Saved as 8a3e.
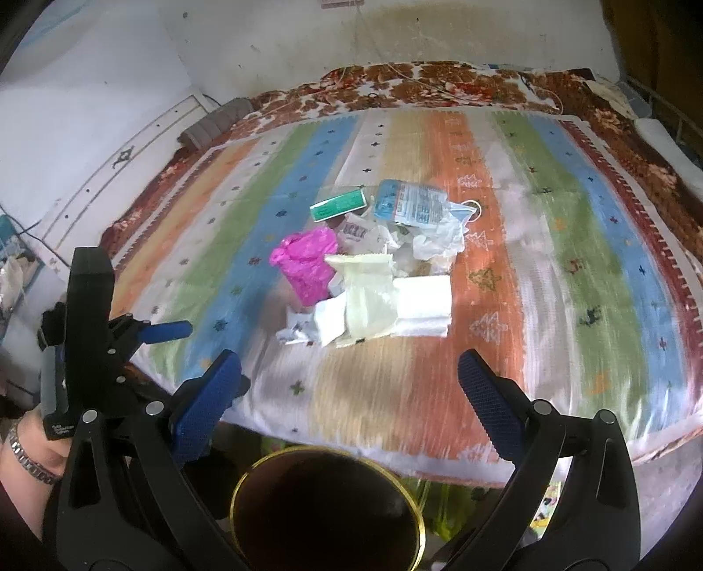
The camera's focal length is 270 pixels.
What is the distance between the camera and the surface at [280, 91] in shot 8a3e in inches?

40.8in.

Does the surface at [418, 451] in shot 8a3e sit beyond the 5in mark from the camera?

Yep.

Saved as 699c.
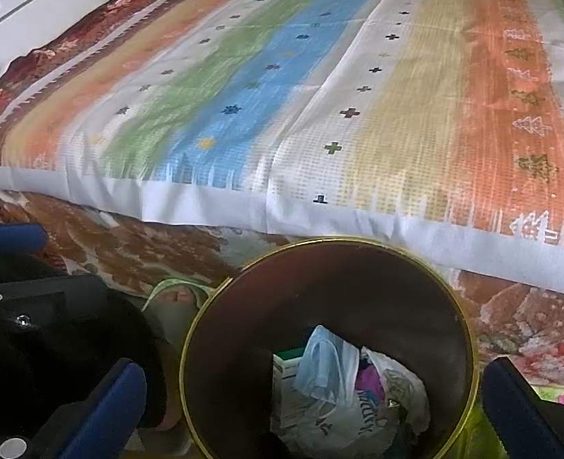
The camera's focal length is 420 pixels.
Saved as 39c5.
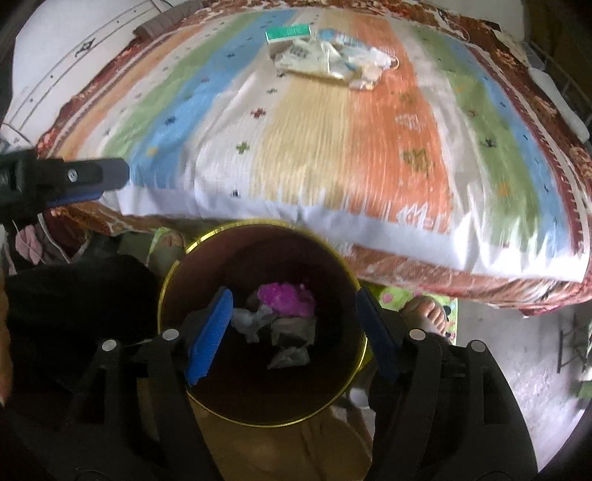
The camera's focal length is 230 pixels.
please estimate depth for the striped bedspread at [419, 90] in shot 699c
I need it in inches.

17.5in.

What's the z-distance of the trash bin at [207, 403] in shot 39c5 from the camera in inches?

7.6in.

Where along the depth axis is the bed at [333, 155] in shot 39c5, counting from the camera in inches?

8.8in.

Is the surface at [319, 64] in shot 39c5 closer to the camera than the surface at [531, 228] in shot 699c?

Yep.

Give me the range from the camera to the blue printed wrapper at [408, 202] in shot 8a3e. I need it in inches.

12.3in.

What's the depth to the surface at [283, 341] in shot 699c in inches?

18.9in.

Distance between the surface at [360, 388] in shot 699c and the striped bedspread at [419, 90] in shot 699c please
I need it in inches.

14.0in.

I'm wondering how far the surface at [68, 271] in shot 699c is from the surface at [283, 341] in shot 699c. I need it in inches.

26.6in.

